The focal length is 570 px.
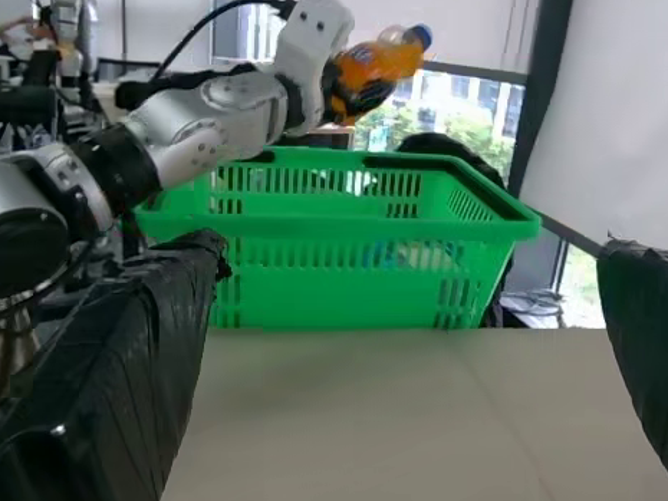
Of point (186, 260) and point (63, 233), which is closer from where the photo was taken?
point (186, 260)

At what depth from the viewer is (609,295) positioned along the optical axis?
9.6 cm

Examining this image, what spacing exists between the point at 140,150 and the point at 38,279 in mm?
101

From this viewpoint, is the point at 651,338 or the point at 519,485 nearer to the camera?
the point at 651,338

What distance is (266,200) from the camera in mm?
784

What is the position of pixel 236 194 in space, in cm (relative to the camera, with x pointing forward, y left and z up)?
(77.6, 13.3, 7.7)

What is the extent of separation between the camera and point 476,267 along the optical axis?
0.578 metres

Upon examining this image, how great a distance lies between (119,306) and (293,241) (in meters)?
0.439

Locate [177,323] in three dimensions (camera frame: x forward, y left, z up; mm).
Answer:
(80, 22, -10)

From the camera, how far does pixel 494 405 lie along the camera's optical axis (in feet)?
1.525

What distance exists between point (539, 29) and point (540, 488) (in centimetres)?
94.5

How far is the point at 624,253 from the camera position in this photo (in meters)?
0.092

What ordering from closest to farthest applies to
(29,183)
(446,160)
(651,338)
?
(651,338) → (29,183) → (446,160)

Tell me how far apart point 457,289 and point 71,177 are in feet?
1.257

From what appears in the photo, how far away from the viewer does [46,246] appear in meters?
0.336

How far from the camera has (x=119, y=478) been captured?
6.6 cm

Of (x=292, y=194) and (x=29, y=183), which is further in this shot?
(x=292, y=194)

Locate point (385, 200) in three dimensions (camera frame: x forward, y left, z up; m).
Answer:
(0.796, -0.073, 0.071)

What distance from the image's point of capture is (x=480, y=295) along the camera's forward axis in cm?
58.8

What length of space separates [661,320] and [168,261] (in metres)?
0.073

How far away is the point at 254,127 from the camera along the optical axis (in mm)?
413

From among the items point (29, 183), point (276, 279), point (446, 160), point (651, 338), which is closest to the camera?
point (651, 338)

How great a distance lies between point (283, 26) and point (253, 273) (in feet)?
0.701
